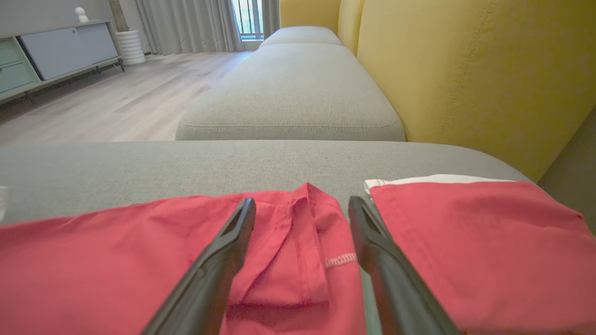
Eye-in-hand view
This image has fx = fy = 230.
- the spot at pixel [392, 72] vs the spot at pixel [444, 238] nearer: the spot at pixel [444, 238]
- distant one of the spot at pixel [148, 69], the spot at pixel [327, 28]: the spot at pixel [148, 69]
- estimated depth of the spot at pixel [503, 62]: 36.5 cm
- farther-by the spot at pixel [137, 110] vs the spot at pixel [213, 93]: 88.5 cm
